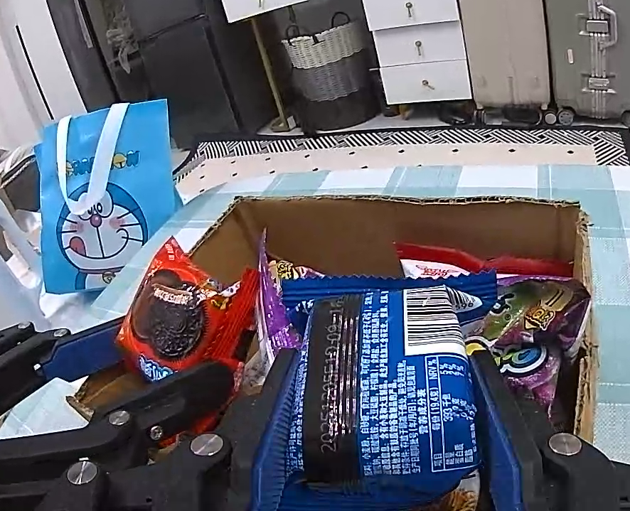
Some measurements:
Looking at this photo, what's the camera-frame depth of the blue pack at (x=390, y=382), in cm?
It's roughly 9.6cm from the lens.
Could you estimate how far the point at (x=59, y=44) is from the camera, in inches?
The camera is 93.4in from the point at (x=59, y=44).
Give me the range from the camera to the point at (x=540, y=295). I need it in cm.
That's 11.5cm.
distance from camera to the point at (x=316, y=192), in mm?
About 471mm.
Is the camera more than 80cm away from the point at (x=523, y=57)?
Yes.
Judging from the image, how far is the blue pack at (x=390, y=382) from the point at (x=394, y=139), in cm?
Somewhere around 163.6cm.
